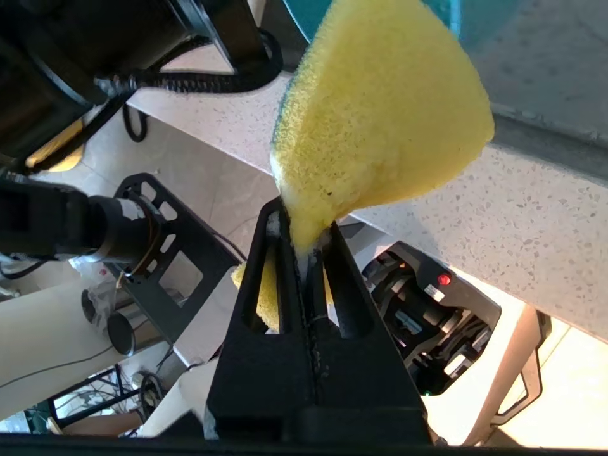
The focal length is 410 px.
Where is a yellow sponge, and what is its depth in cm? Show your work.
Location: (375, 127)
Endpoints: (272, 171), (459, 45)
Span in pixels = √((459 - 272)² + (171 - 45)²) = 225 px
Real span ≈ 5.8 cm
Distance from the camera = focal length × real span / span in pixels = 410 × 5.8 / 225 = 10.6 cm
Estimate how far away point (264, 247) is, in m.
0.108
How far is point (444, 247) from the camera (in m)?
0.342
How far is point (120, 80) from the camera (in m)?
0.191
